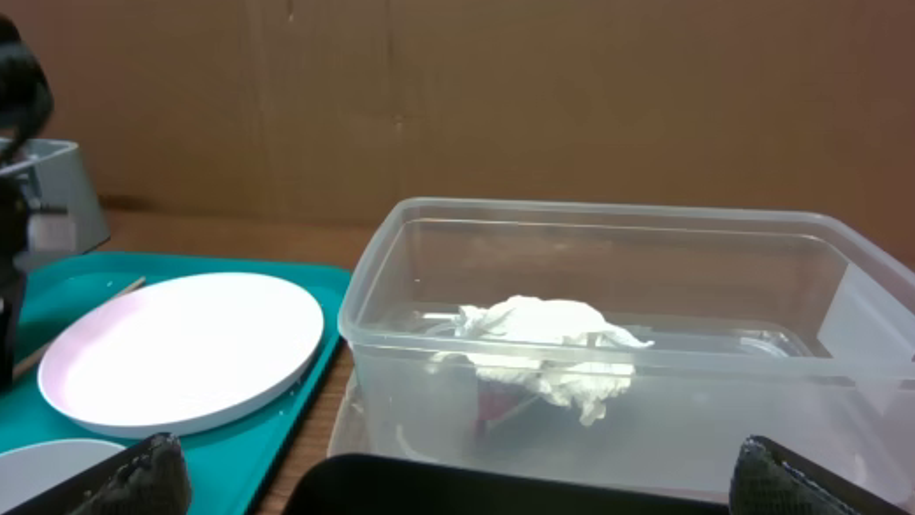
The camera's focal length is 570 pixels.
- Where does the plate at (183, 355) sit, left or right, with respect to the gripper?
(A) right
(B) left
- (B)
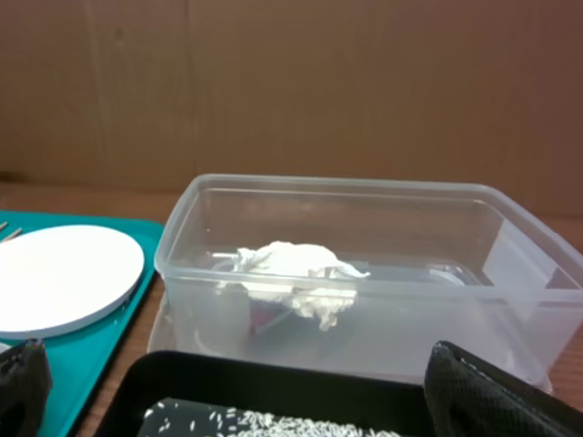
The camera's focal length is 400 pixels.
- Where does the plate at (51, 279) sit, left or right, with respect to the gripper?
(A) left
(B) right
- (A)
